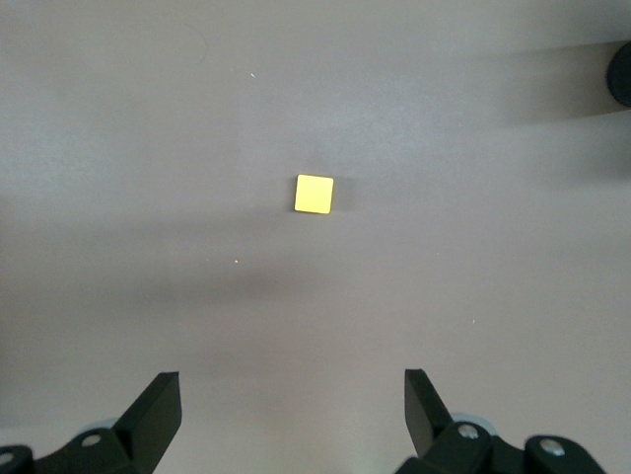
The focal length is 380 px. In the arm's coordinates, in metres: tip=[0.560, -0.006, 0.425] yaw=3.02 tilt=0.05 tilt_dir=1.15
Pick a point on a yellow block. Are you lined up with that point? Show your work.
Yellow block: at (314, 190)
Going straight down, the gripper lands at: (312, 231)
Offset right in the picture ≈ 0.004 m
Offset up in the picture ≈ 0.065 m
Picture right, in the arm's axes = (cos(yaw), sin(yaw)) = (cos(3.02), sin(3.02)) = (-0.993, 0.121)
Picture up, in the arm's axes = (-sin(yaw), cos(yaw)) = (-0.121, -0.993)
Move = offset right * picture right + offset up * picture up = 0.004 * (-0.993, 0.121) + 0.065 * (-0.121, -0.993) = (-0.012, -0.064) m
Target = tip + move = (0.560, -0.006) + (-0.012, -0.064) = (0.548, -0.070) m
Length of the move = sqrt((-0.012)^2 + (-0.064)^2) = 0.065 m
Lined up (within 0.02 m)? 0.065 >= 0.02, so no
